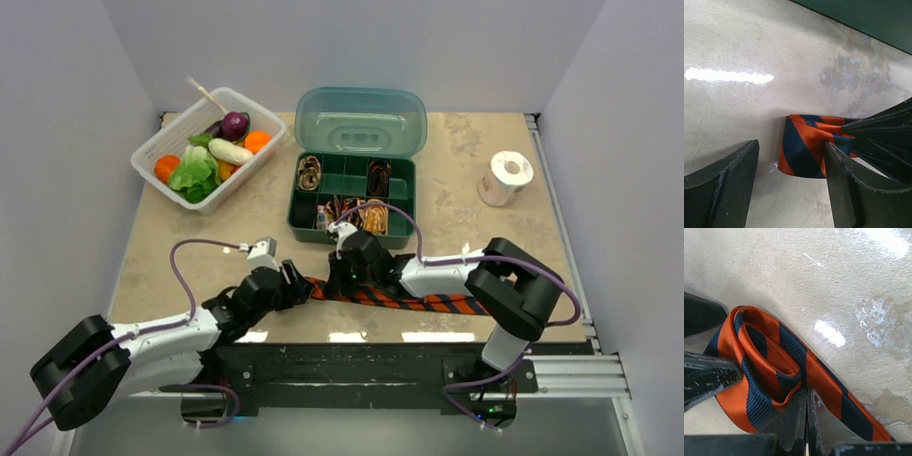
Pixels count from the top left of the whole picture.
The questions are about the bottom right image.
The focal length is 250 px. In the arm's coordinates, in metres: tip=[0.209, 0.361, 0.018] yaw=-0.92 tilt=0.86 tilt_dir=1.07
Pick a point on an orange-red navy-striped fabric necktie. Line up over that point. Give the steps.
Orange-red navy-striped fabric necktie: at (756, 392)
Going straight down, the gripper lands at: (806, 394)
Offset right in the image ~ -0.011 m
Offset up in the image ~ 0.007 m
Image right, in the arm's axes = (cos(yaw), sin(yaw)) = (cos(-0.92), sin(-0.92)) = (0.606, -0.796)
Image up, in the arm's axes = (-sin(yaw), cos(yaw)) = (0.796, 0.606)
Move = offset right * image right + offset up * image up = -0.011 * (0.606, -0.796) + 0.007 * (0.796, 0.606) = (-0.001, 0.013) m
Goal = tip + move = (0.209, 0.361) + (-0.001, 0.013) = (0.208, 0.374) m
Length of the move = sqrt((-0.001)**2 + 0.013**2) = 0.013 m
Lined up before moving (within 0.02 m)? 0.013 < 0.02, so yes
